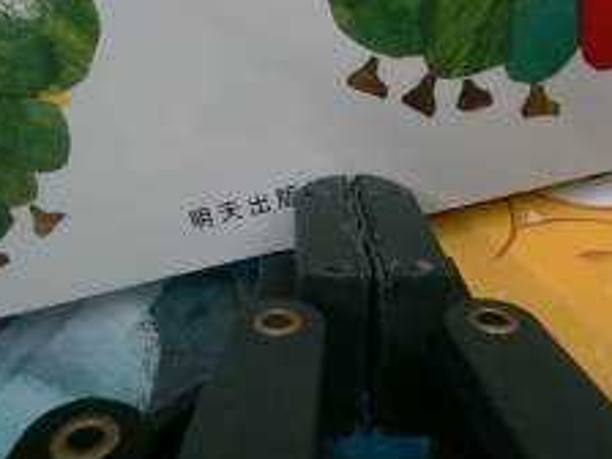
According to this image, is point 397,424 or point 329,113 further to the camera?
point 329,113

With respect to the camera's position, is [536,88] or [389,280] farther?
[536,88]

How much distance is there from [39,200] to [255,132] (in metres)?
0.04

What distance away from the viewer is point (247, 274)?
4.59 inches

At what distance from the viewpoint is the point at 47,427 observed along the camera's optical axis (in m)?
0.06

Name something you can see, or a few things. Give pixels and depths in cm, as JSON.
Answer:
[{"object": "caterpillar cover", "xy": [200, 42], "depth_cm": 9.7}]

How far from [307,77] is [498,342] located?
0.187 feet

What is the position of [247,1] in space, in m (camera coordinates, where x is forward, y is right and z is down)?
(0.095, -0.010, -0.037)

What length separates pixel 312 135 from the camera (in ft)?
0.33

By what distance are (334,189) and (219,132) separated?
2.5 centimetres

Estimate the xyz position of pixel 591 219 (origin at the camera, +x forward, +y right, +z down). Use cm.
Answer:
(11.0, 5.3, -0.2)

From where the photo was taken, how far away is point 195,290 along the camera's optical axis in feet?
0.39

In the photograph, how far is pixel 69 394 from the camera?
112mm

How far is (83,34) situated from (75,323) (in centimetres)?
5.7

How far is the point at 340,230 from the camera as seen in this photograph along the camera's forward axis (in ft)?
0.26

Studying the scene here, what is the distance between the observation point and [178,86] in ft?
0.33

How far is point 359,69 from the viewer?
0.330ft
